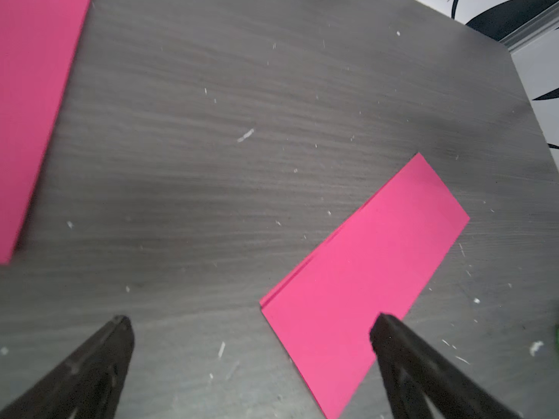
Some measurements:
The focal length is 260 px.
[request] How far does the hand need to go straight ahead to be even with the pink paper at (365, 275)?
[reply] Estimated 13.1 centimetres.
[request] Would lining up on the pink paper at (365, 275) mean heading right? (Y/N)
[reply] Y.
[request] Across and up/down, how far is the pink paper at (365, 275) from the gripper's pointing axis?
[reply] It's 11.9 centimetres to the right and 10.3 centimetres down in the gripper's frame.
